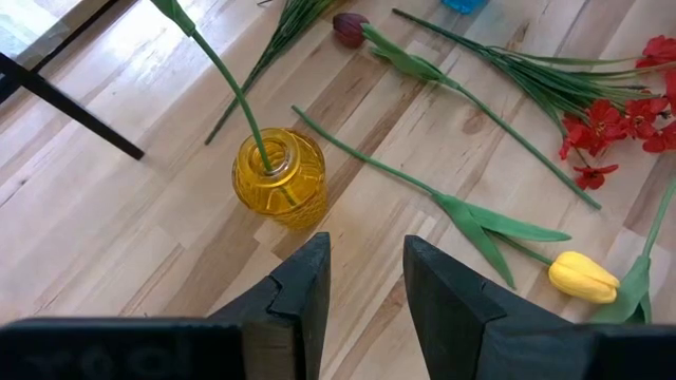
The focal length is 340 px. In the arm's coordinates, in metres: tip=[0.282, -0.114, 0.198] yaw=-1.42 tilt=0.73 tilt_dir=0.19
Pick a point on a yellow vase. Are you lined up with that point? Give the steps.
Yellow vase: pixel (277, 178)
Where the gripper would land if lowered vertically: (362, 302)
Error right in the image ~ -0.059 m
Error up in the image ~ 0.076 m
Image right, in the arm's axes = (cos(yaw), sin(yaw)) = (cos(-1.42), sin(-1.42)) = (0.150, -0.989)
Image up, in the arm's axes = (-sin(yaw), cos(yaw)) = (0.989, 0.150)
Move = error right * image right + error up * image up = -0.059 * (0.150, -0.989) + 0.076 * (0.989, 0.150) = (0.066, 0.070) m
Target = tip + move = (0.282, -0.114) + (0.066, 0.070) = (0.348, -0.044) m
Distance to move = sqrt(0.066**2 + 0.070**2) = 0.096 m
Lined up (within 0.02 m)? 0.096 >= 0.02, so no
